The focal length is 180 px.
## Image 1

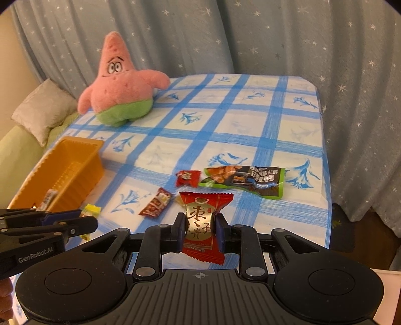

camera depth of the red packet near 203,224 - 12.9 centimetres
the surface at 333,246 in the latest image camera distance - 73.9 centimetres
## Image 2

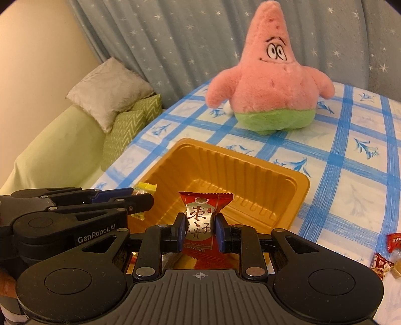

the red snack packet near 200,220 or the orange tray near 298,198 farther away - the orange tray
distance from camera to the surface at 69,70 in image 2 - 98.4 centimetres
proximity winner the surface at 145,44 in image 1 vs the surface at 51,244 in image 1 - the surface at 51,244 in image 1
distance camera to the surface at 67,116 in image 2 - 92.3 centimetres
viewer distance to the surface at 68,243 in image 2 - 8.3 centimetres
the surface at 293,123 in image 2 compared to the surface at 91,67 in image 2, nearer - the surface at 293,123 in image 2
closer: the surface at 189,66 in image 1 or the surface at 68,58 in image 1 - the surface at 189,66 in image 1
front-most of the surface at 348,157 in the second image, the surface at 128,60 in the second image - the surface at 348,157 in the second image
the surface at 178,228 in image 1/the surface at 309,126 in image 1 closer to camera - the surface at 178,228 in image 1
